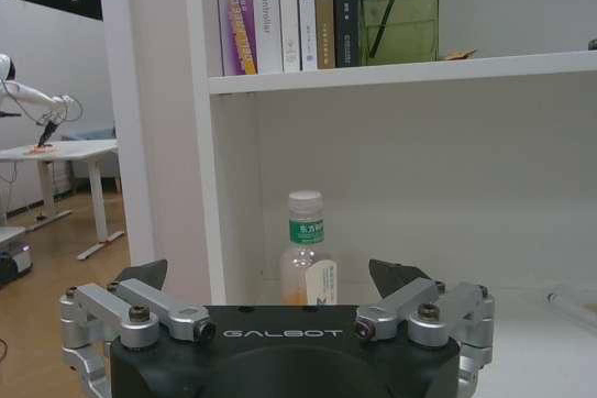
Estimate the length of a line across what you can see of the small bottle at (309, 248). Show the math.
Physical size: about 4.1 cm
Edges: (289, 246), (323, 250)
Size in pixels = sqrt((323 - 289)^2 + (250 - 246)^2) = 34 px
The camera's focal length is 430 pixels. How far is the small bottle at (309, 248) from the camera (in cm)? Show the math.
Depth = focal length * physical size / size in pixels = 430 * 4.1 / 34 = 51.9 cm
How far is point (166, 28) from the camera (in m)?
0.734
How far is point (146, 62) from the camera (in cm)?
75.4
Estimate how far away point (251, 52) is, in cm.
52.1
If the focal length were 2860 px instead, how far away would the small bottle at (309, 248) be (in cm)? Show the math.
Depth = focal length * physical size / size in pixels = 2860 * 4.1 / 34 = 344.9 cm
